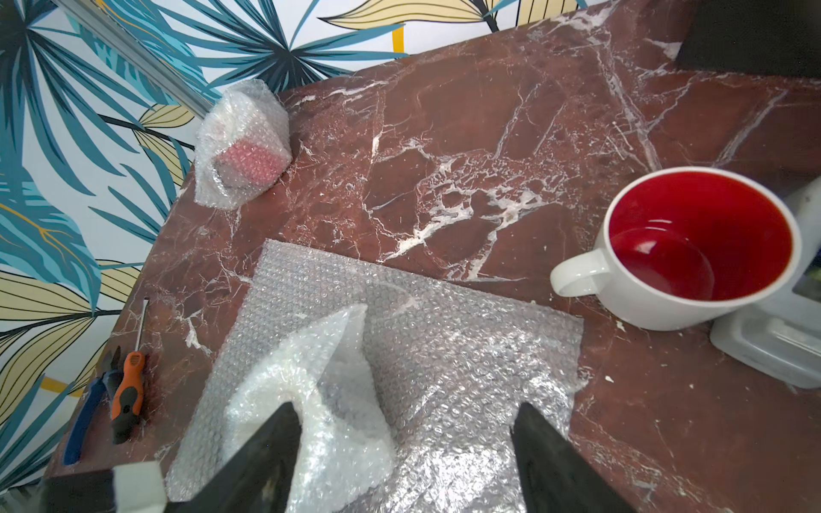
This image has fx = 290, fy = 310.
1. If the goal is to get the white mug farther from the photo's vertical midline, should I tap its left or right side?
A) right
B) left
B
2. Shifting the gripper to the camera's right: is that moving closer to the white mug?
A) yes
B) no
A
